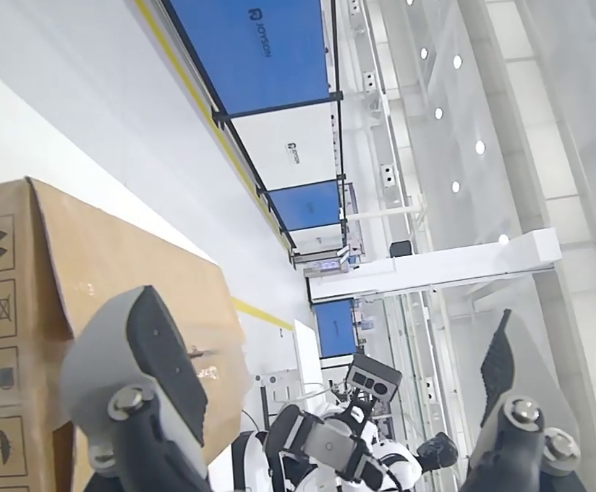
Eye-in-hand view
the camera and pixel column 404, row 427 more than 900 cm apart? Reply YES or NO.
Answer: NO.
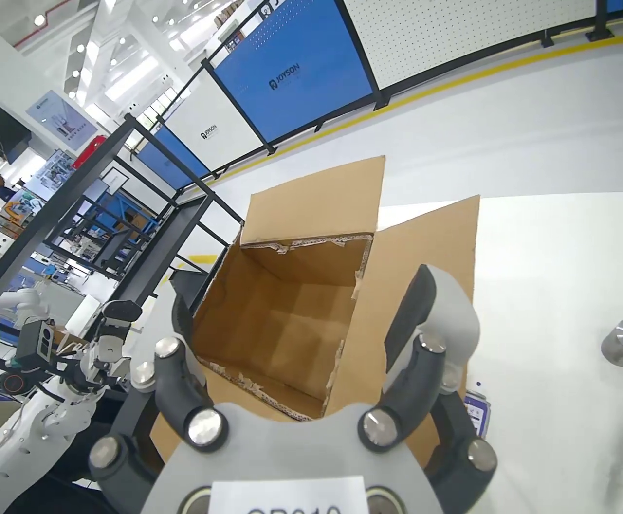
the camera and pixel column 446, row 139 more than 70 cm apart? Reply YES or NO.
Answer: YES.
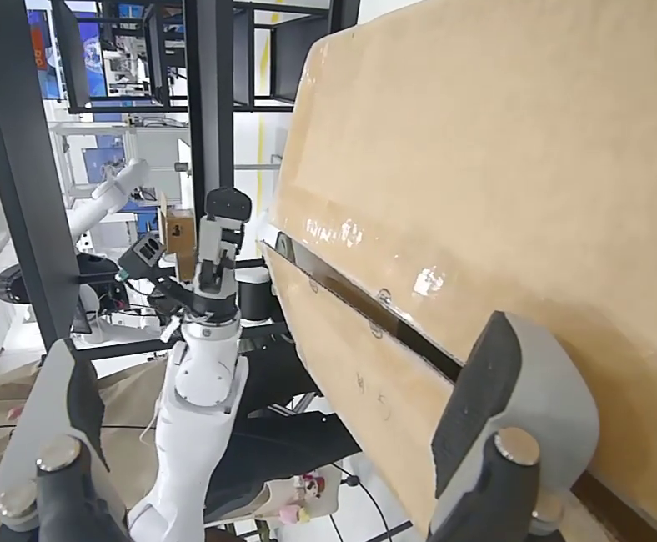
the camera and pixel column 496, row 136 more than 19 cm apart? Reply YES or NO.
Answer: NO.
